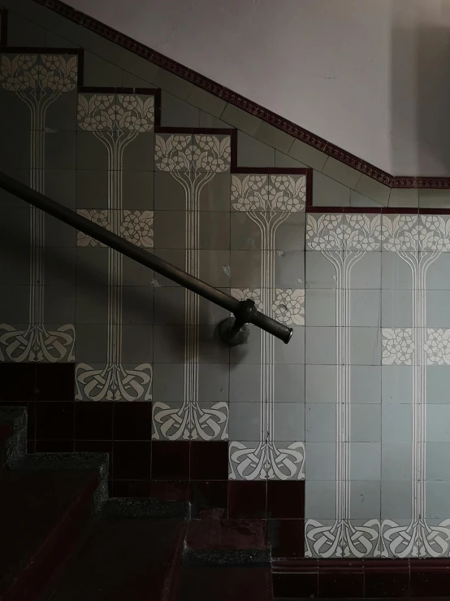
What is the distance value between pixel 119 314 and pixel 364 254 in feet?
3.21

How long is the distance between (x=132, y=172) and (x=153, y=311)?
0.55 meters

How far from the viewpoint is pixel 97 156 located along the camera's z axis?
5.61ft

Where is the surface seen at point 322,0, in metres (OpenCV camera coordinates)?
(0.39, -1.18, 1.74)

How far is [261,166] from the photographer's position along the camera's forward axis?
1.72m

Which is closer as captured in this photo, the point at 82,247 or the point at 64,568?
the point at 64,568

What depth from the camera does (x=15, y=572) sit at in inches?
38.4

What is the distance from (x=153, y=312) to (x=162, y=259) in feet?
0.71

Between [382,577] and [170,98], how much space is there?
200cm

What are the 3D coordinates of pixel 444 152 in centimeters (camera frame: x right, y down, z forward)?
(87, -59, 175)

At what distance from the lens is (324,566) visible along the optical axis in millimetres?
1672

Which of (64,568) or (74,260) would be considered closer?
(64,568)

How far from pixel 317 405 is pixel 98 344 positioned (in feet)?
2.87

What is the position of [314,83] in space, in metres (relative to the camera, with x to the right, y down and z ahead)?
(0.35, -0.86, 1.75)

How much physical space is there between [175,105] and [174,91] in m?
0.05

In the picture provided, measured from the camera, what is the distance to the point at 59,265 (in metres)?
1.70

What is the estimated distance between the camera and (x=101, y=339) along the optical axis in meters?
1.70

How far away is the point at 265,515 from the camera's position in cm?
168

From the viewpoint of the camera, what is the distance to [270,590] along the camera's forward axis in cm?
134

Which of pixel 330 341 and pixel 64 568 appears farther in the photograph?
pixel 330 341

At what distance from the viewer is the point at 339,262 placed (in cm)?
172
